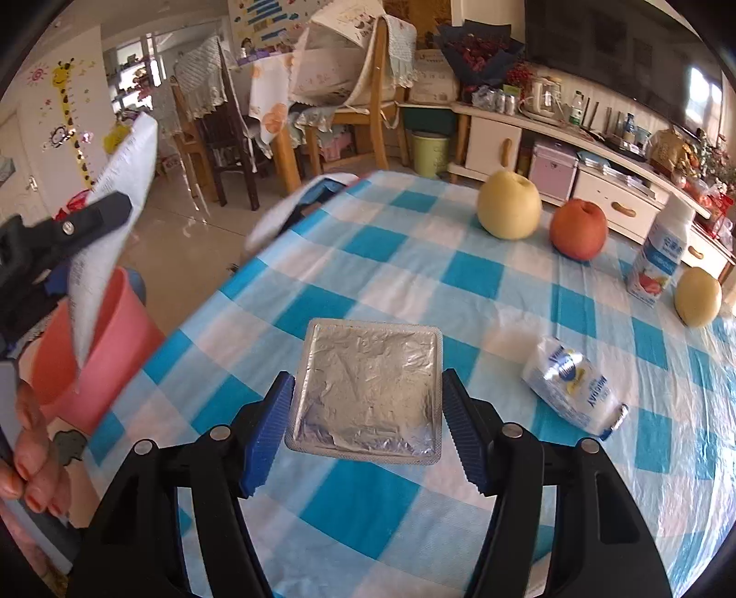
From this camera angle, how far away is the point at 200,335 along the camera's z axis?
0.764ft

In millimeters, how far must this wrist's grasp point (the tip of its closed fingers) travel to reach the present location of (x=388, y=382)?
24

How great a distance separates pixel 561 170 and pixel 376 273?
1.227 m

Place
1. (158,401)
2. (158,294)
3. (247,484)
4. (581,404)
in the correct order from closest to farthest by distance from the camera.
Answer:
1. (247,484)
2. (581,404)
3. (158,401)
4. (158,294)

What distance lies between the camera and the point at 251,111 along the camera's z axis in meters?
0.938

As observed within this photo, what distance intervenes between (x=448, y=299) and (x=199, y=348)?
0.759ft

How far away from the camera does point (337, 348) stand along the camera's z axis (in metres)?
0.119

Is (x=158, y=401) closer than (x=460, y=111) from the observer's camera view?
Yes

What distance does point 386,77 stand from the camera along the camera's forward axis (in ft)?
3.218

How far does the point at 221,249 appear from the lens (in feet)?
3.830

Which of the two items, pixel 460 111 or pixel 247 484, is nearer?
pixel 247 484

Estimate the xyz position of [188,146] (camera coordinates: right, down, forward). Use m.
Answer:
(-1.198, -1.041, 1.365)

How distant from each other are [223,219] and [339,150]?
0.872m

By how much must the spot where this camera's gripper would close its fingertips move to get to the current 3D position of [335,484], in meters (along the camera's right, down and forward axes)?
(-0.023, 0.075, 0.021)

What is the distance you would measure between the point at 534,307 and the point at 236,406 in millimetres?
269

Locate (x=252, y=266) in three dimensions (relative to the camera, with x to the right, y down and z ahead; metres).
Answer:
(-0.127, -0.041, 0.285)

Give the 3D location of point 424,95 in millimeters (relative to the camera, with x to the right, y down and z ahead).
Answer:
(289, -1105, 1184)

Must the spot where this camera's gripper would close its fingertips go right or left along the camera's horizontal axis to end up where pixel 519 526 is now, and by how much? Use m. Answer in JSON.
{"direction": "right", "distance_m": 0.029}

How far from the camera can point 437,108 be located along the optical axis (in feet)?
3.801

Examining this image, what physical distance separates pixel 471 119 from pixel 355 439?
1438mm

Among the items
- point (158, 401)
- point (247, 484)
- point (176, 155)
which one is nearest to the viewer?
point (247, 484)

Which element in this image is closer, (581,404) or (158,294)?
(581,404)

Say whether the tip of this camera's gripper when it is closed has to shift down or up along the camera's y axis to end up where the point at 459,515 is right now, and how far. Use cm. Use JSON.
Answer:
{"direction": "down", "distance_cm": 9.1}

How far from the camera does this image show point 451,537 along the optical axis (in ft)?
0.395

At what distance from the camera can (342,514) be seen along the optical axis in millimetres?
136

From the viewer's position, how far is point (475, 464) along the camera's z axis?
2.67 inches

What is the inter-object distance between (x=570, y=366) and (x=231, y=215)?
5.209 feet
